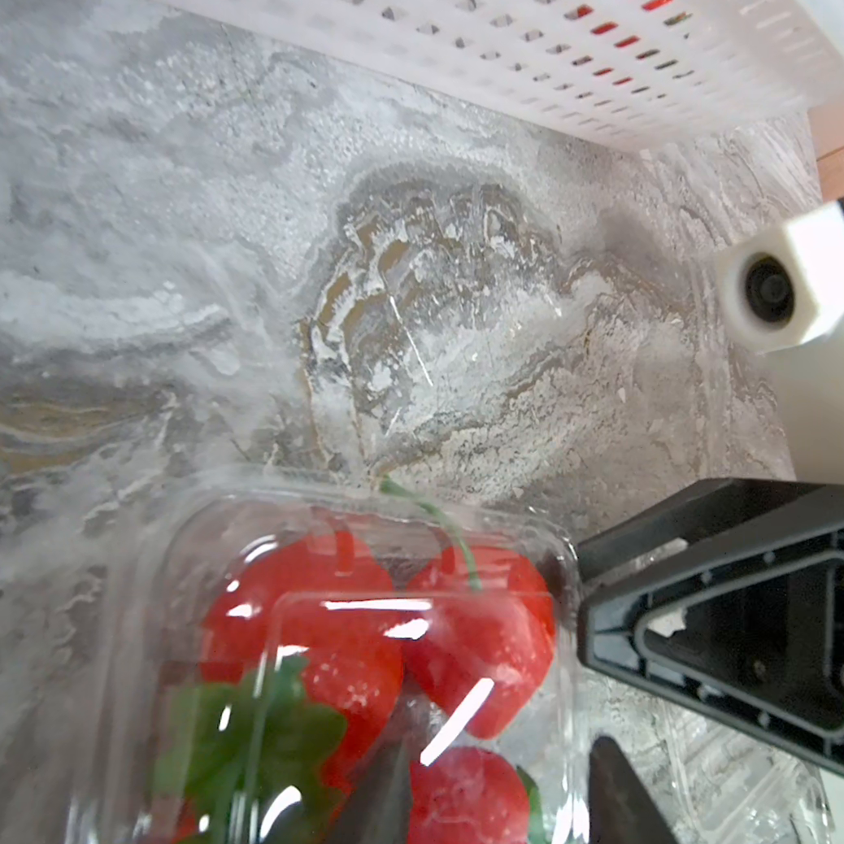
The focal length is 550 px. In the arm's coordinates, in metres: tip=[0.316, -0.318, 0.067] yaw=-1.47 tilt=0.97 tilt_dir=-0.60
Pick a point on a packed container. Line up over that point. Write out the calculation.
Packed container: at (324, 622)
Going straight down, the gripper lands at: (416, 734)
Offset right in the picture ≈ -0.022 m
Offset up in the picture ≈ 0.022 m
Picture right, in the arm's axes = (cos(yaw), sin(yaw)) = (cos(-1.47), sin(-1.47)) = (0.101, -0.995)
Picture up, in the arm's axes = (-sin(yaw), cos(yaw)) = (0.995, 0.101)
Move = offset right × picture right + offset up × picture up = -0.022 × (0.101, -0.995) + 0.022 × (0.995, 0.101) = (0.020, 0.024) m
Target = tip + move = (0.316, -0.318) + (0.020, 0.024) = (0.336, -0.294) m
Distance to move = √(0.020² + 0.024²) = 0.031 m
Lined up already (within 0.02 m)? 0.031 ≥ 0.02, so no
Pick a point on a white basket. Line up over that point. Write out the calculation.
White basket: at (633, 50)
Going straight down, the gripper lands at: (416, 734)
Offset right in the picture ≈ 0.038 m
Offset up in the picture ≈ 0.158 m
Picture right, in the arm's axes = (cos(yaw), sin(yaw)) = (cos(-1.47), sin(-1.47)) = (0.101, -0.995)
Picture up, in the arm's axes = (-sin(yaw), cos(yaw)) = (0.995, 0.101)
Move = offset right × picture right + offset up × picture up = 0.038 × (0.101, -0.995) + 0.158 × (0.995, 0.101) = (0.161, -0.022) m
Target = tip + move = (0.316, -0.318) + (0.161, -0.022) = (0.477, -0.340) m
Distance to move = √(0.161² + (-0.022)²) = 0.162 m
Lined up already (within 0.02 m)? 0.162 ≥ 0.02, so no
